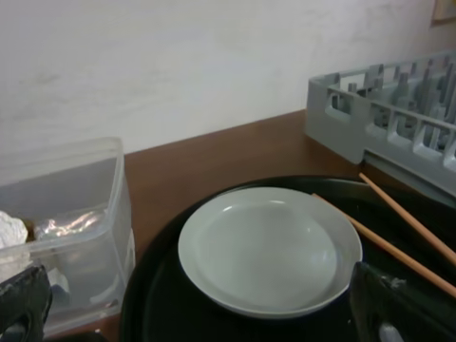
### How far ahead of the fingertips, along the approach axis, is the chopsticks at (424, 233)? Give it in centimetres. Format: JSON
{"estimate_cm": 18.2}

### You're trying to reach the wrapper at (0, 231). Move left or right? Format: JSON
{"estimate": "left"}

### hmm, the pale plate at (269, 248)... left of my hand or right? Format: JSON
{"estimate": "right"}

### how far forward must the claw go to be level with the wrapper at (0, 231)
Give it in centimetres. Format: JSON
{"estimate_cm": 21.8}

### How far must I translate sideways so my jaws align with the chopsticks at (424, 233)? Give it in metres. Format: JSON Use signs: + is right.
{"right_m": 0.227}

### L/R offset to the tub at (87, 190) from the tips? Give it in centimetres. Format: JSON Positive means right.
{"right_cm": -15.7}

